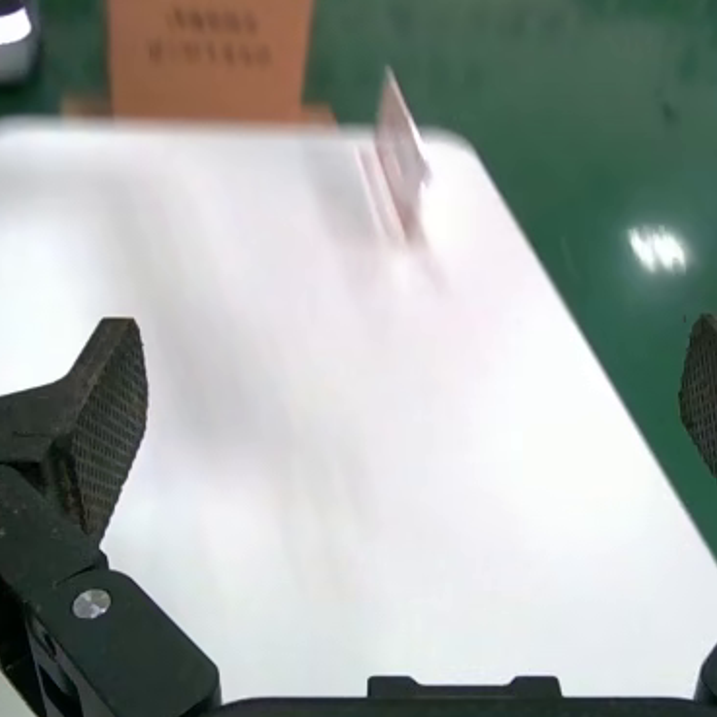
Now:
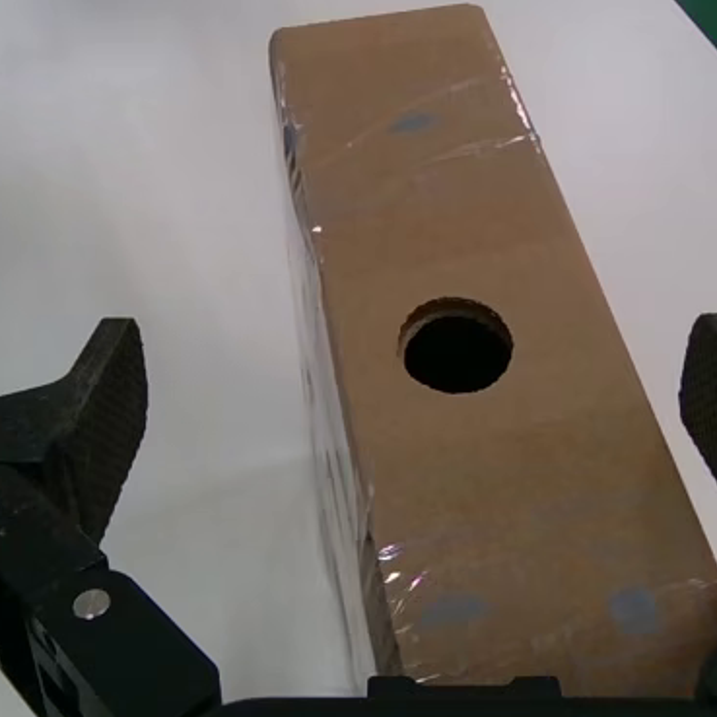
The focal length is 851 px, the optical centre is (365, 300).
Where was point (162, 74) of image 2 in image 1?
[249, 521]
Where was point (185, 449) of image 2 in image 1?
out of view
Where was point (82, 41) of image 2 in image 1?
[184, 474]
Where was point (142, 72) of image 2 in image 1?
[232, 516]
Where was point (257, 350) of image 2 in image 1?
out of view
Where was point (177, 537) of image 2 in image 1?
out of view
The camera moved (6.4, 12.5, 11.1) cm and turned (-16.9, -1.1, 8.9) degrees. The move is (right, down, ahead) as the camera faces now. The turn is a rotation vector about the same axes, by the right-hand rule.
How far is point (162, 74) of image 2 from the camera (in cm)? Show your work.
Match in image 1: (249, 521)
Lens distortion: small
Without the rotation = (249, 521) rotated by (16.9, 1.1, -8.9) degrees = (284, 279)
Disparity in y = 279 - 74 = 205 px
Pixels from centre = 279 - 300 = -21 px
Depth = (focal length * move down - pixels from centre * move ahead) / disparity = (851 * 12.5 - (-21) * 11.1) / 205 = (10637.5 - (-233.1)) / 205 = 10870.6 / 205 = 53.0 cm
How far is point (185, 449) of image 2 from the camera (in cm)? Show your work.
Match in image 1: out of view, so can't triangulate
Depth by eye ≈ 39.4 cm
